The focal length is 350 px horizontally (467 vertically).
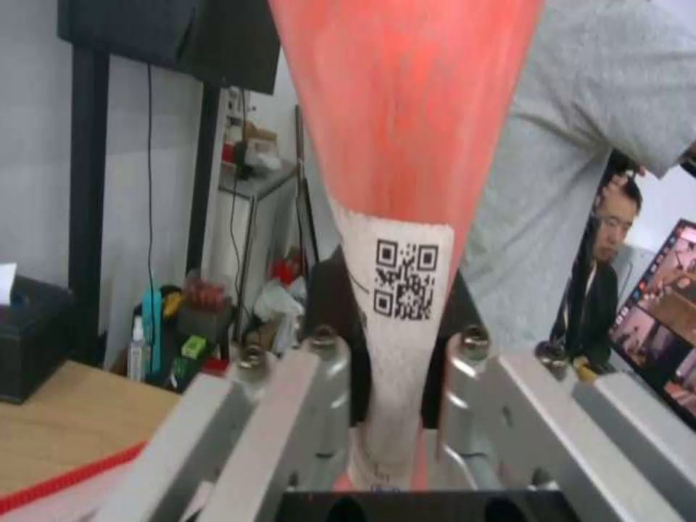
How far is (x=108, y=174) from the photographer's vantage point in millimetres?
819

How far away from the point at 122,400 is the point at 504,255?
0.708m

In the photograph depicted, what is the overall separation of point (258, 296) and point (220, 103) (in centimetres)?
96.4

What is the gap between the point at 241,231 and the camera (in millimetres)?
1631

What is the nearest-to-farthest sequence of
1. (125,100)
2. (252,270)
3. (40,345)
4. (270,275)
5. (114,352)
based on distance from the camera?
1. (40,345)
2. (125,100)
3. (114,352)
4. (252,270)
5. (270,275)

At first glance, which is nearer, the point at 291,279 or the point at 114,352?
the point at 114,352

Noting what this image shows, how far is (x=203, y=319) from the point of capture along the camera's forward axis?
3.529ft

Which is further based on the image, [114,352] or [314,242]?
[314,242]

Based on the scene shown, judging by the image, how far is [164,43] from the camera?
25.26 inches

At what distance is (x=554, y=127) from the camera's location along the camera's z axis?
0.610 meters

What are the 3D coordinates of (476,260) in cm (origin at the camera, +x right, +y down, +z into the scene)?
(25.2, -0.1, 72.5)

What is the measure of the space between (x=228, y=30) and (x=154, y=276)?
0.601 metres

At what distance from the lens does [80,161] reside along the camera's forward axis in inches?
26.20

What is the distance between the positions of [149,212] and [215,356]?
386mm

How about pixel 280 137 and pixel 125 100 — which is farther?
pixel 280 137

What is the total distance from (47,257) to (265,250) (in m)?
1.310

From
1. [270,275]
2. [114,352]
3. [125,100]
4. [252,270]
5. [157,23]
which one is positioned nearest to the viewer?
[157,23]

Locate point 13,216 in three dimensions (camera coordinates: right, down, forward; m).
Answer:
(-0.618, -0.061, 0.640)

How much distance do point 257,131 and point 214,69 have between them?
1482mm

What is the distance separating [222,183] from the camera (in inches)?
60.71

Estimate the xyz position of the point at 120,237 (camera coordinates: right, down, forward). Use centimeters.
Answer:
(-59.8, -4.6, 90.6)

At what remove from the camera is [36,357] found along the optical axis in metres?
0.533

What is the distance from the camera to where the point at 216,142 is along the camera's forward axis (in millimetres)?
1199
